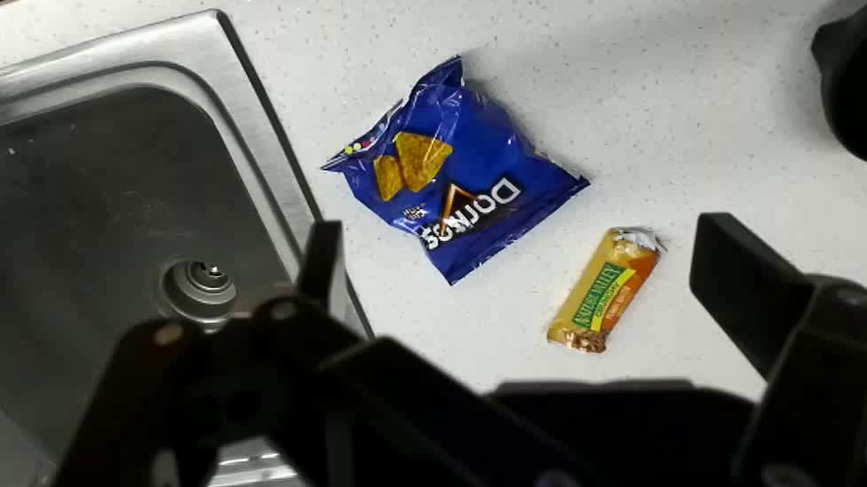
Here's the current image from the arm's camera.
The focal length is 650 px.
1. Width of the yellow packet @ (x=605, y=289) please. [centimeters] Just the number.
4.4
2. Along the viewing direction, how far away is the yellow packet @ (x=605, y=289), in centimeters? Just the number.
51.3
